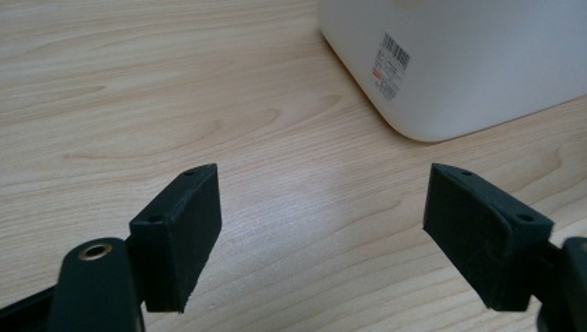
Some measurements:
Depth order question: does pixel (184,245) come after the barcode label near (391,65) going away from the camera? No.
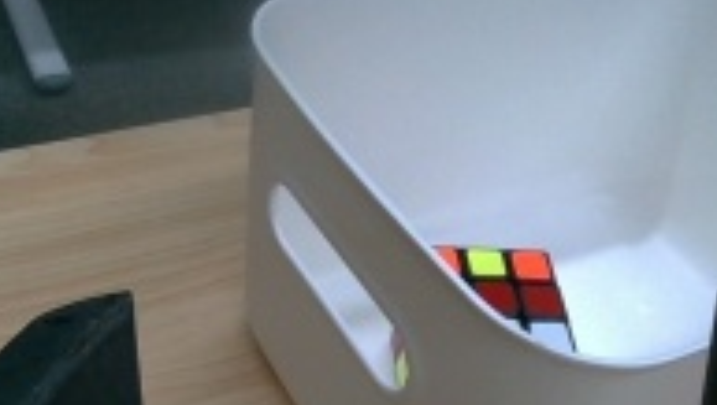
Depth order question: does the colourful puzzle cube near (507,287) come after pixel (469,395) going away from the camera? Yes.
